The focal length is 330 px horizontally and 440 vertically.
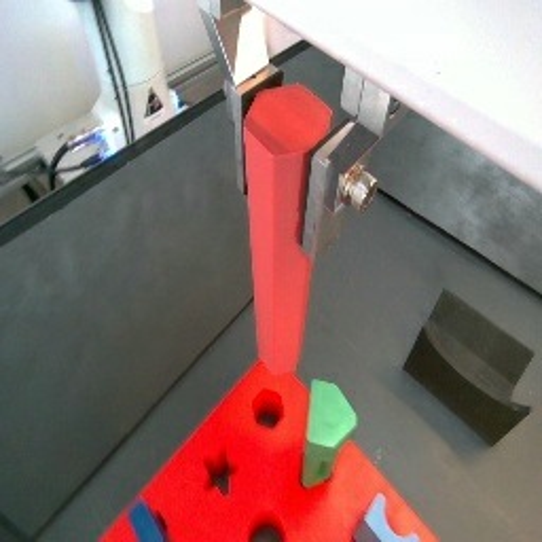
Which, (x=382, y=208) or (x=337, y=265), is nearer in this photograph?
(x=337, y=265)

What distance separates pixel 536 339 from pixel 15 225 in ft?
2.207

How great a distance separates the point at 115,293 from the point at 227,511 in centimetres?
22.4

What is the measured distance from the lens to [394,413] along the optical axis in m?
0.417

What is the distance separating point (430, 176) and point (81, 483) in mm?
625

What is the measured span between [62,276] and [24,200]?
15.14 inches

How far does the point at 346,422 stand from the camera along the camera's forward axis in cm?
25.8

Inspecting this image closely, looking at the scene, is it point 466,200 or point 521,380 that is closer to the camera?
point 521,380

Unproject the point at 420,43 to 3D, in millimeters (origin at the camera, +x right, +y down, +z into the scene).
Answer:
(33, -36, 69)

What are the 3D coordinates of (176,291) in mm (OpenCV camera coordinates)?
(-115, 17, 435)

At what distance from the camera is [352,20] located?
79mm

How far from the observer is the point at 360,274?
0.532 meters

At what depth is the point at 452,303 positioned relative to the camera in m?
0.465

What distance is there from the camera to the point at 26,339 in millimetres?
345

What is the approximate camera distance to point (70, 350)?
367mm

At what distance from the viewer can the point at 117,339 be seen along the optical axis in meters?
0.394

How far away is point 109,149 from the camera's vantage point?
59.8cm

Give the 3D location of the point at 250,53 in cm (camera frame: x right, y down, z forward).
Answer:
(-0.5, -6.4, 12.7)

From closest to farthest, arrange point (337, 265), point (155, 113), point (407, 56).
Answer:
point (407, 56) < point (337, 265) < point (155, 113)

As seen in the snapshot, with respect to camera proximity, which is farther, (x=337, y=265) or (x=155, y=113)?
(x=155, y=113)

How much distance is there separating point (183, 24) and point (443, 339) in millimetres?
909

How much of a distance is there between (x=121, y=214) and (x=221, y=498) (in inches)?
10.50

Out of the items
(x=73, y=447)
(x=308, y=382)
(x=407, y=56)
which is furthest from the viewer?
(x=308, y=382)
